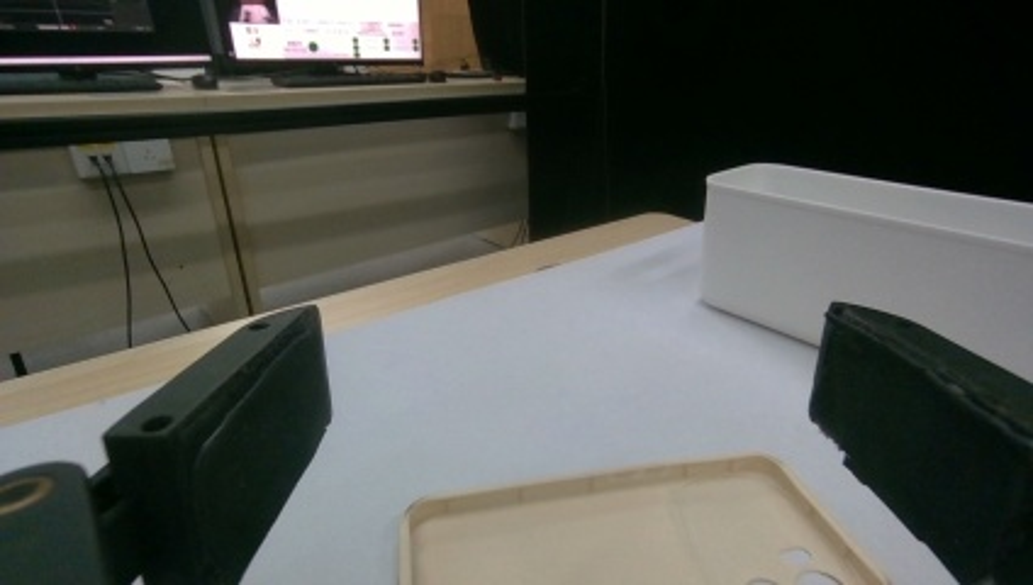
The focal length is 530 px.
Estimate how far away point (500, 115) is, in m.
1.720
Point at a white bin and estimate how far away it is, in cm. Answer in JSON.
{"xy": [853, 249], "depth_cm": 30.4}
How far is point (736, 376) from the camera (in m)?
0.315
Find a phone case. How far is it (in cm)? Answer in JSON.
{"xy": [634, 532], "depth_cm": 21.4}
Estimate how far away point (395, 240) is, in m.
1.637
